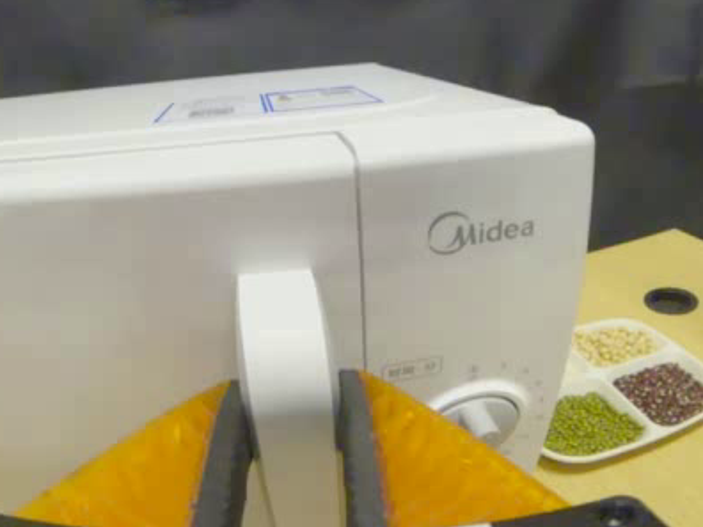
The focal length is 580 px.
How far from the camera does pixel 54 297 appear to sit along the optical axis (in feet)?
0.478

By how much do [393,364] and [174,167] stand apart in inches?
3.81

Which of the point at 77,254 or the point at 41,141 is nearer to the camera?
the point at 77,254

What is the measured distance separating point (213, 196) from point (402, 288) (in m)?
0.062

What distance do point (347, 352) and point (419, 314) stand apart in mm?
25

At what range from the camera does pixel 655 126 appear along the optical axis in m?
0.677

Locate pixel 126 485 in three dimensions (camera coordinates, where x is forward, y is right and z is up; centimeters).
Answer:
(10.3, -4.3, -5.5)

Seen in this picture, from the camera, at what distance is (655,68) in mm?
651

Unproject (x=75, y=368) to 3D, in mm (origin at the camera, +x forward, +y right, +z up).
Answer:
(158, -82, -41)

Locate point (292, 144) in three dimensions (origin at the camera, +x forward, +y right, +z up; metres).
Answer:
(0.152, -0.016, 0.037)

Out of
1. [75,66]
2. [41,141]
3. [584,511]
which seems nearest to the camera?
[584,511]

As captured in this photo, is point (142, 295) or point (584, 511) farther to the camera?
point (142, 295)

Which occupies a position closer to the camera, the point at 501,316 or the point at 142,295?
the point at 142,295

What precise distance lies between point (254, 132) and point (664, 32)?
728 millimetres

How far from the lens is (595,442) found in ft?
1.168

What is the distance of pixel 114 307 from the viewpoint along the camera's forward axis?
15.1 cm

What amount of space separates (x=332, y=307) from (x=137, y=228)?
61 mm

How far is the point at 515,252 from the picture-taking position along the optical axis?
0.170 meters

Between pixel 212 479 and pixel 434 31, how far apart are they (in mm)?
586

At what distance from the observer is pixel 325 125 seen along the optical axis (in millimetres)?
167

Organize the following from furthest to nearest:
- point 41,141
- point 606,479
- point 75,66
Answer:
point 75,66, point 606,479, point 41,141

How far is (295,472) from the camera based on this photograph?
5.61 inches

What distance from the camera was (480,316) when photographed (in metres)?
0.179
